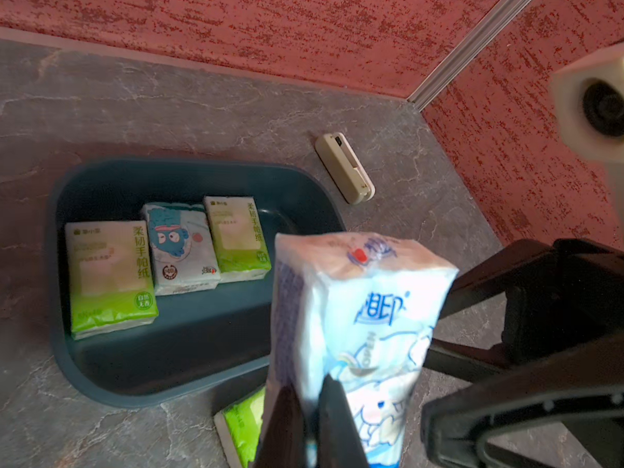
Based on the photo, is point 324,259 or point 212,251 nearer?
point 324,259

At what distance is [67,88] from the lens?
328 mm

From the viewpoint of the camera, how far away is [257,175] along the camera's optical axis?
34.0 centimetres

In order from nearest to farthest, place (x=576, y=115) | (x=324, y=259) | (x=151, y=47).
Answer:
(x=324, y=259) → (x=576, y=115) → (x=151, y=47)

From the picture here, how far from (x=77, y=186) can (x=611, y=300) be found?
0.296 meters

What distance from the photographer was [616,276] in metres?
0.125

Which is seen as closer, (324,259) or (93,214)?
(324,259)

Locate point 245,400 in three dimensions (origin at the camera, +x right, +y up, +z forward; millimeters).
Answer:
(-50, -115, 271)

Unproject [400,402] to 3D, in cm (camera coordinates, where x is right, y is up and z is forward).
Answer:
(2.5, -4.4, 10.4)

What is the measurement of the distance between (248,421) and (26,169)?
25.4 cm

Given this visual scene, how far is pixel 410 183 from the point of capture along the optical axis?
0.609m

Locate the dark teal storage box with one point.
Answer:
[117, 389]

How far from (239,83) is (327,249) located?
44.5 cm

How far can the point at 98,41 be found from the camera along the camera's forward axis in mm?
395

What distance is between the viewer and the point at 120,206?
28.8 centimetres

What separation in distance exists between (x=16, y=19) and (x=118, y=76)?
0.107 meters

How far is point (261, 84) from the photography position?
500 millimetres

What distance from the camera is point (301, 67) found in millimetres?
582
